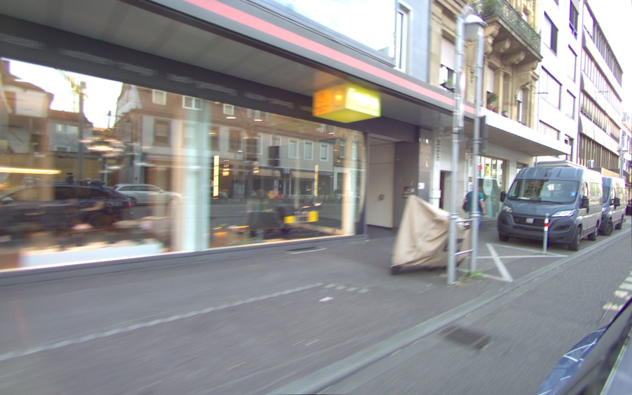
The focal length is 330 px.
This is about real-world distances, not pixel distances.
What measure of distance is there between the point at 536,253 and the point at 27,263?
1035cm

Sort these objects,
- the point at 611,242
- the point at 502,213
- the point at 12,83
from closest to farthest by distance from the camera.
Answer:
1. the point at 12,83
2. the point at 502,213
3. the point at 611,242

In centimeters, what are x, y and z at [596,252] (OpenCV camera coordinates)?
(771, 153, 885)

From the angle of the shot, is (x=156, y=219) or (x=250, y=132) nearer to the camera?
(x=156, y=219)

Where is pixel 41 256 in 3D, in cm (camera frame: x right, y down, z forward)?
(-407, 91, 493)

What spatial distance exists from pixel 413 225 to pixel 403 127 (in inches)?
204

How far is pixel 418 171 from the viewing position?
1067 cm

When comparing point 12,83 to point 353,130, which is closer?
point 12,83

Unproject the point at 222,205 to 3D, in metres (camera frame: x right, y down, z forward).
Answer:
(-2.55, 0.33, 9.27)

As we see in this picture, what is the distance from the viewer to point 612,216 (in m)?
13.5

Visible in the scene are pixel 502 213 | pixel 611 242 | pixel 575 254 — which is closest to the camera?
pixel 575 254

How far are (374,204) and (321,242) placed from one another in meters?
5.06

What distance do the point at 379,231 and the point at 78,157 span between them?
2128 cm

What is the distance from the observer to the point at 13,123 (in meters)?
9.60

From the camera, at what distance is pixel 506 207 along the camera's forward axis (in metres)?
10.6

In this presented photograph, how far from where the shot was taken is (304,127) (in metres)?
9.31

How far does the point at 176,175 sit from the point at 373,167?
803 cm

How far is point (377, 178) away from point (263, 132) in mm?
4769

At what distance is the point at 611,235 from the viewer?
12.5 m

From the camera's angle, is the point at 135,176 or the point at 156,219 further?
the point at 135,176

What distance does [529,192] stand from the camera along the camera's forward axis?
37.2ft

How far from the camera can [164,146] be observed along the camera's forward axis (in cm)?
613

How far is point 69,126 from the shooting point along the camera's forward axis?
1004 centimetres
